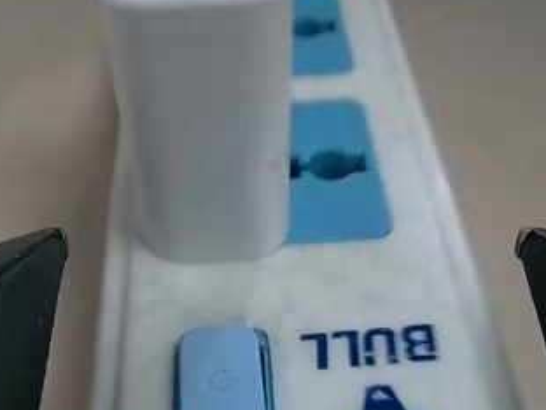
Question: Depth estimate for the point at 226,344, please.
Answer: approx. 0.092m

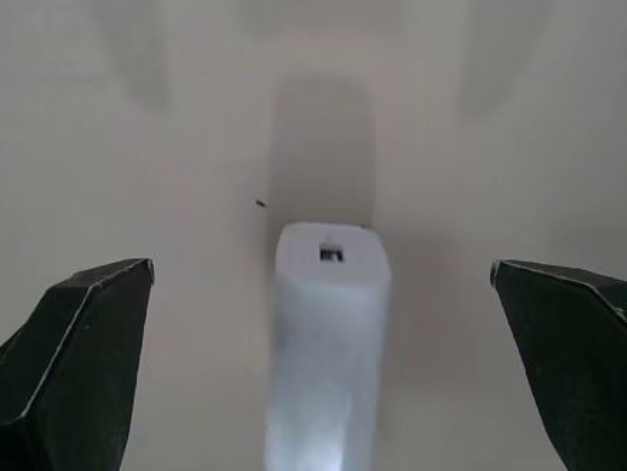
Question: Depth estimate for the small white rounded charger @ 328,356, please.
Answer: approx. 0.113m

